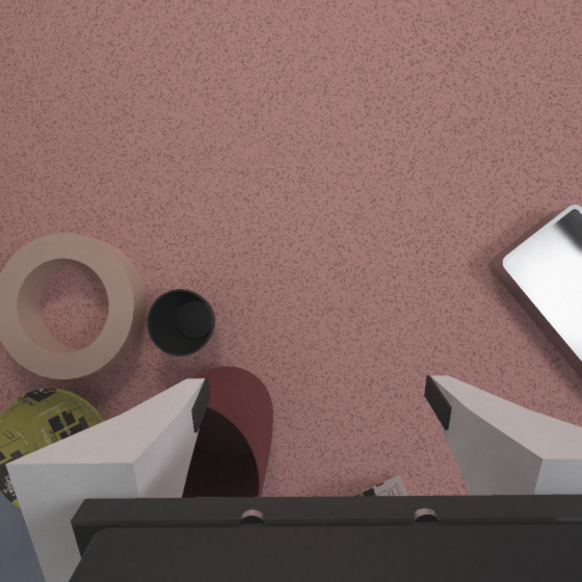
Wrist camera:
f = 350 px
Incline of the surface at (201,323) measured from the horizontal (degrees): 0
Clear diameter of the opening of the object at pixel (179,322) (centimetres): 4.7
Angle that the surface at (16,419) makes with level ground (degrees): 36
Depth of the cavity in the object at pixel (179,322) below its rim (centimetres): 3.3
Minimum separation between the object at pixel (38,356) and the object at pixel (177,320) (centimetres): 1.8
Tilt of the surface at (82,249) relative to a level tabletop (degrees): 0
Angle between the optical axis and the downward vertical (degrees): 3
